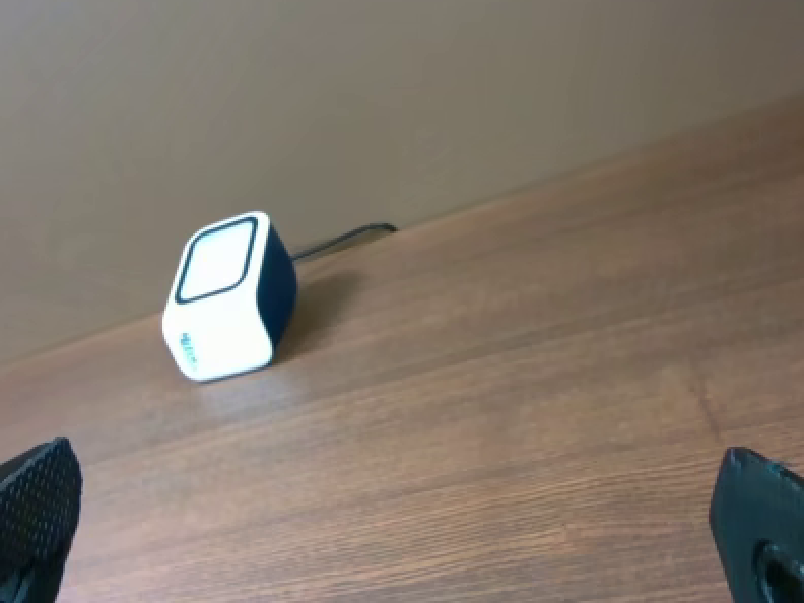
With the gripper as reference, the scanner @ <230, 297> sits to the left.
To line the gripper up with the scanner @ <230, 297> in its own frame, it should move 13.1 centimetres to the left and 18.4 centimetres down.
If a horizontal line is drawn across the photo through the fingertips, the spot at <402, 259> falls above it.
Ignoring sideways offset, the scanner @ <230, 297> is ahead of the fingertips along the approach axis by 37.1 centimetres.
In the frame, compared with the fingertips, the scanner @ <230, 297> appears higher.
